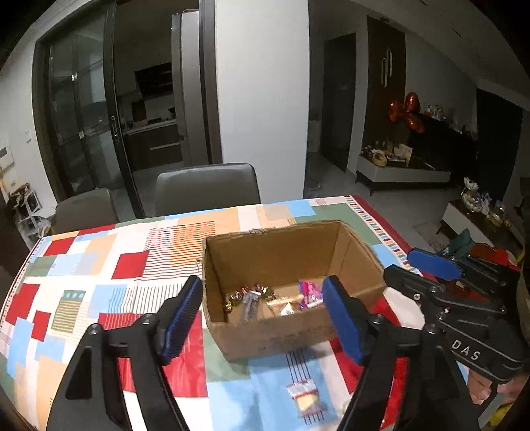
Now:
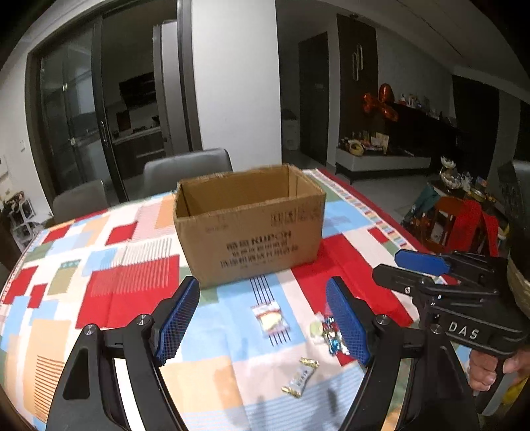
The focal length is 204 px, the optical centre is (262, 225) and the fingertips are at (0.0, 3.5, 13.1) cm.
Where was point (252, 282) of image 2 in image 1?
[287, 356]
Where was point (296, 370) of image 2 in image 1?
out of view
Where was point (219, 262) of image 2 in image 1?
[255, 348]
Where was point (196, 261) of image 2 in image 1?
[230, 349]
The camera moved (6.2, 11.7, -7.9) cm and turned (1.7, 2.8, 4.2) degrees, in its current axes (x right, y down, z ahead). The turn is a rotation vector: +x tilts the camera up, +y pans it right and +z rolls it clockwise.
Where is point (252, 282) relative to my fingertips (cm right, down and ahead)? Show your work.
Match in image 1: (287, 356)
Lens distortion: too large to triangulate
Depth: about 35.7 cm
Right of the camera: about -1.8 cm
Down from the camera: about 10.3 cm
From the fingertips = (right, down, depth) - fingertips = (-1.8, 10.3, 35.7) - (0.0, 3.5, 13.1) = (-1.8, 6.8, 22.6) cm
Between the fingers? no
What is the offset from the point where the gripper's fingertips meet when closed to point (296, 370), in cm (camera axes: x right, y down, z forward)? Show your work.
Match in image 1: out of view, so can't triangulate
Depth: about 22.3 cm
Right of the camera: about 4.7 cm
Down from the camera: about 19.6 cm
From the fingertips = (right, down, depth) - fingertips = (4.7, 19.6, 22.3) - (0.0, 3.5, 13.1) = (4.7, 16.1, 9.2) cm
Between the fingers? no
